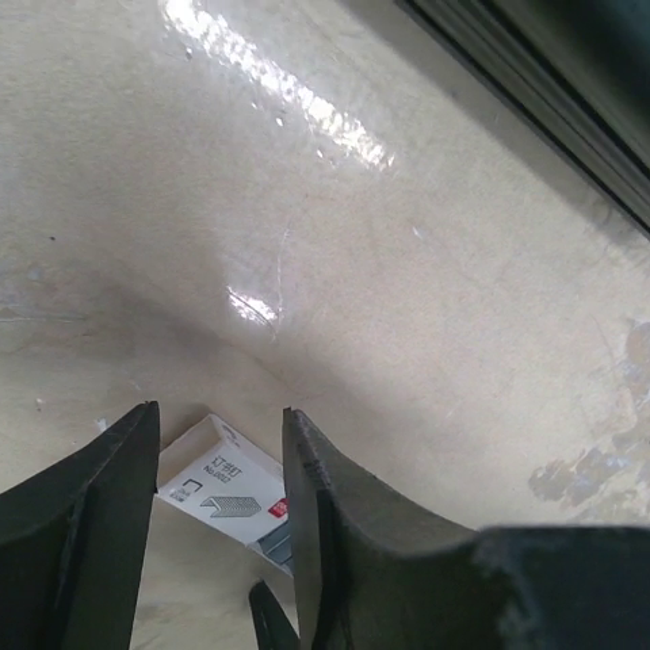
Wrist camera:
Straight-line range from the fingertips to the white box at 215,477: 3.9 cm.
